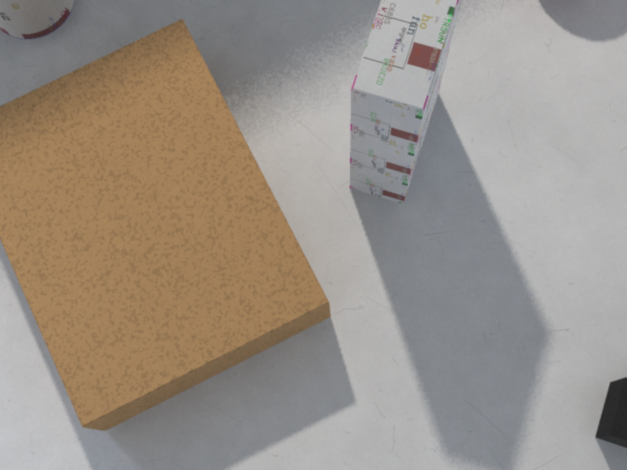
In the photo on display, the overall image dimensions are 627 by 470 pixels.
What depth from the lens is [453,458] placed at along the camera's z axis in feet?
2.114

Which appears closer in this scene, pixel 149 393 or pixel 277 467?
pixel 149 393

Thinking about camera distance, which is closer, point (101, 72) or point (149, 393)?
point (149, 393)

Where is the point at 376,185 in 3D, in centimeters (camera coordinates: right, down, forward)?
(4.2, -3.3, 66.0)

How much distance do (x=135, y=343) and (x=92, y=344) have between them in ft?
0.088

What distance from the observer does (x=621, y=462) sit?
0.641m

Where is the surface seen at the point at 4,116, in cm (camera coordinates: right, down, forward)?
(-20.4, -7.8, 64.5)

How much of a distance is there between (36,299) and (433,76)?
0.286 meters

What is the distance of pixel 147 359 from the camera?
0.605 m

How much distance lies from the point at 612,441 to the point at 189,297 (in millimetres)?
285

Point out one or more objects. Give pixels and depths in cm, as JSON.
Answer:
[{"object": "box", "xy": [397, 92], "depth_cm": 50.7}]

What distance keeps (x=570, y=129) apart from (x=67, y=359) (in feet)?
1.231

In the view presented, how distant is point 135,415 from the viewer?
0.656 meters

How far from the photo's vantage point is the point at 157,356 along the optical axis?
1.986 ft

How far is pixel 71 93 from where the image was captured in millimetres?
647

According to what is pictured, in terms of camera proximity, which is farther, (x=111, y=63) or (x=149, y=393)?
(x=111, y=63)

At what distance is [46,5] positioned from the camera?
68.6 centimetres

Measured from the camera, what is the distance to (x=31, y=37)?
0.716 meters
